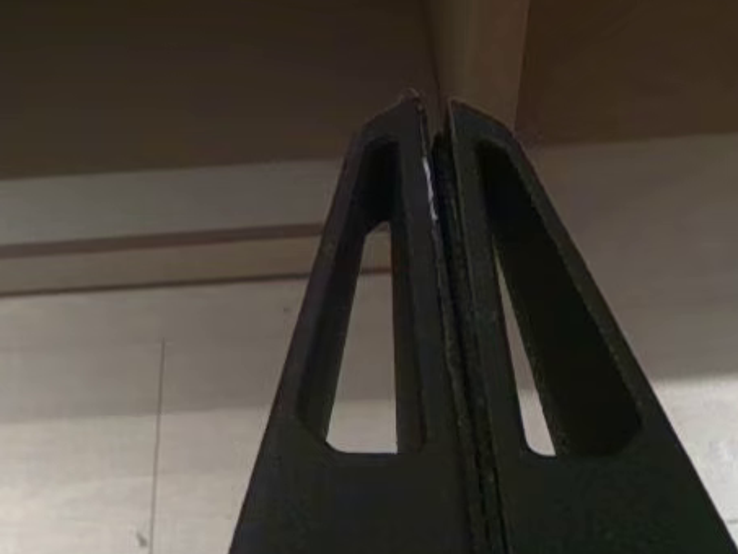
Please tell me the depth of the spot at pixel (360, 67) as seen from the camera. ~98.7 cm
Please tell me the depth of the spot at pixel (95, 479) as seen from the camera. ~83.7 cm
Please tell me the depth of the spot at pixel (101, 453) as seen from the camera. ~85.0 cm
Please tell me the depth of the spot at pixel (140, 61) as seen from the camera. ~99.7 cm
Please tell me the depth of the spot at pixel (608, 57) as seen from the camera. ~109.4 cm
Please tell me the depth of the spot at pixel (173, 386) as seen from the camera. ~88.4 cm
